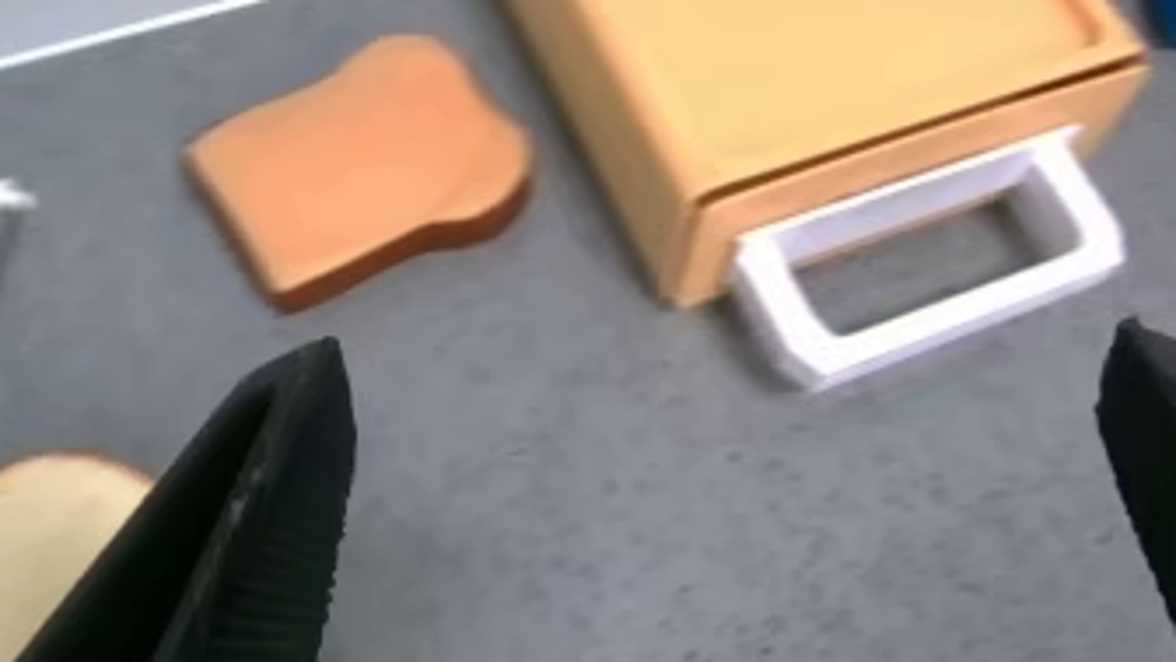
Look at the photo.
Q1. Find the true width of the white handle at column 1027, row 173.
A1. 6.2 centimeters or so.

